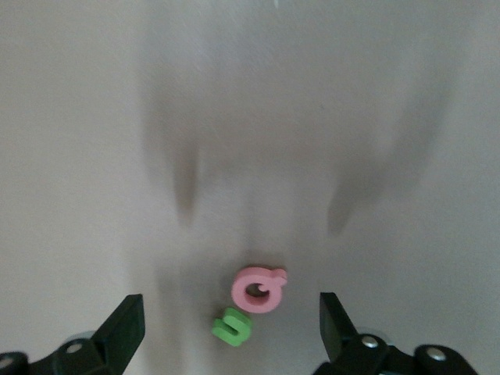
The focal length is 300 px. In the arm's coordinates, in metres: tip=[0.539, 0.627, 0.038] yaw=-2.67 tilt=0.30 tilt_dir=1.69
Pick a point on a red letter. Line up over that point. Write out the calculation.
Red letter: at (258, 290)
Spot straight below the gripper: (241, 254)
Gap right in the picture ~ 0.012 m
Gap up in the picture ~ -0.030 m
Picture right, in the arm's axes = (cos(yaw), sin(yaw)) = (cos(-2.67), sin(-2.67)) = (-0.891, -0.454)
Picture up, in the arm's axes = (-sin(yaw), cos(yaw)) = (0.454, -0.891)
Move = gap right * picture right + gap up * picture up = 0.012 * (-0.891, -0.454) + (-0.030) * (0.454, -0.891) = (-0.024, 0.021) m
Target = tip + move = (0.539, 0.627) + (-0.024, 0.021) = (0.515, 0.648) m
Distance to move = sqrt((-0.024)**2 + 0.021**2) = 0.032 m
Lined up already (within 0.02 m)? 0.032 >= 0.02, so no
